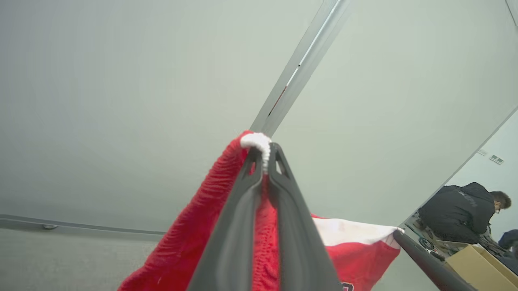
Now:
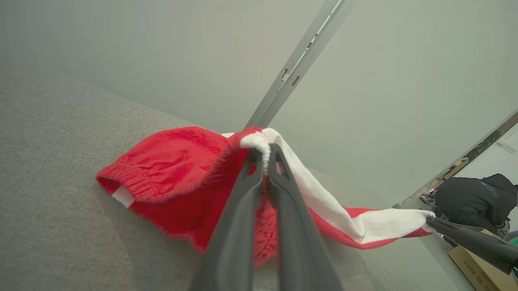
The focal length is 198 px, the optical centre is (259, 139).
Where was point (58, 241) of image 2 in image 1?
out of view
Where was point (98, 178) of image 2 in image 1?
out of view
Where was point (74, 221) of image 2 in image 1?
out of view
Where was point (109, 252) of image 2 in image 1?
out of view
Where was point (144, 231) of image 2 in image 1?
out of view
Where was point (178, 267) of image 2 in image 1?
out of view
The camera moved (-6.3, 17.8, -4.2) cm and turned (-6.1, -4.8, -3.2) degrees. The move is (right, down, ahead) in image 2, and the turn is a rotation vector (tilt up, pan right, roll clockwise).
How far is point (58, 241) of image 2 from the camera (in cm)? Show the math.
Match in image 1: out of view, so can't triangulate
Depth by eye ~ 13.3 cm
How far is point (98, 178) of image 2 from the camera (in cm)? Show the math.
Match in image 1: out of view, so can't triangulate
Depth by eye ~ 17.4 cm
